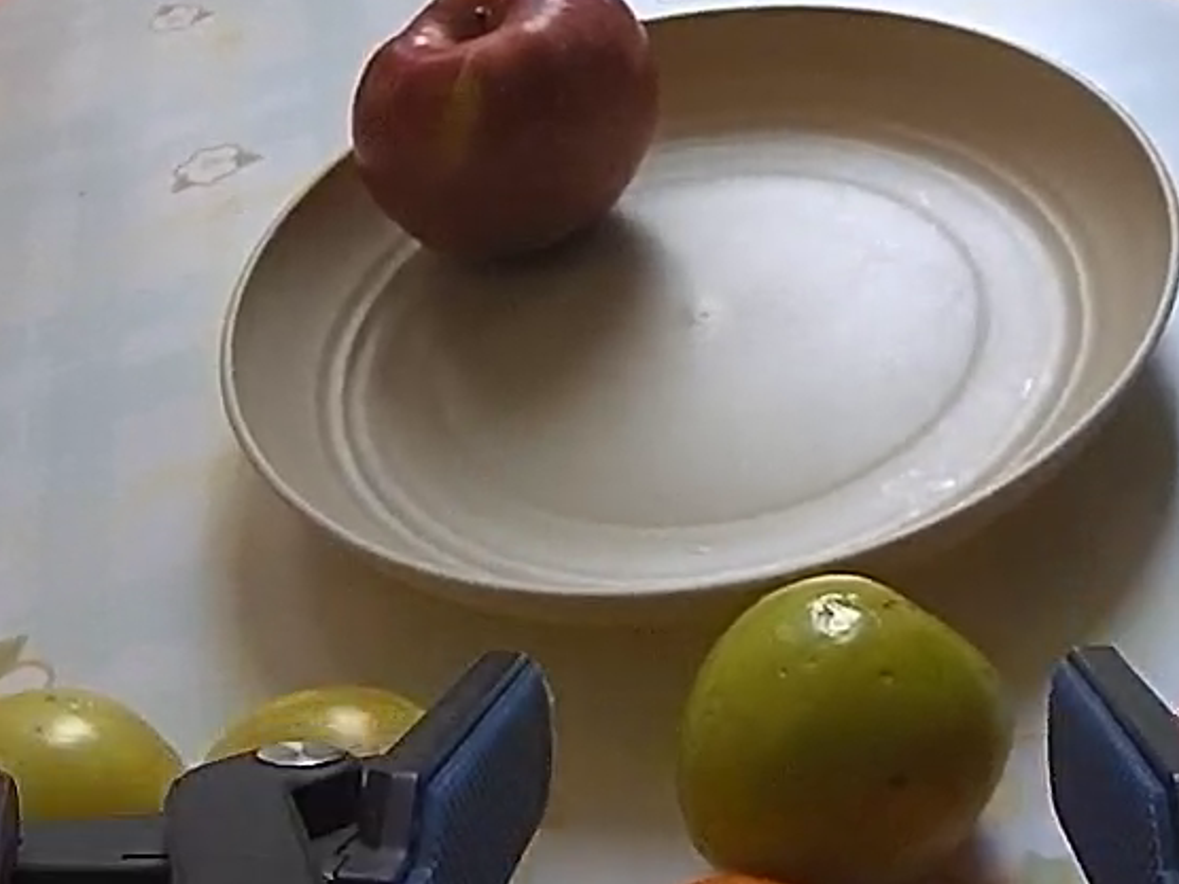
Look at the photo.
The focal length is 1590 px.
Q1. Based on the image, is the red apple located at <501, 124> more than 4.1 centimetres across?
[1] Yes
[2] No
A1. [1] Yes

Q2. Which vertical direction in the frame gets the cream plate located at <889, 257> over to the red apple located at <501, 124>?
[1] up
[2] down
A2. [1] up

Q3. Horizontal direction for moving the cream plate located at <889, 257> to the red apple located at <501, 124>? (left/right)
[1] left
[2] right
A3. [1] left

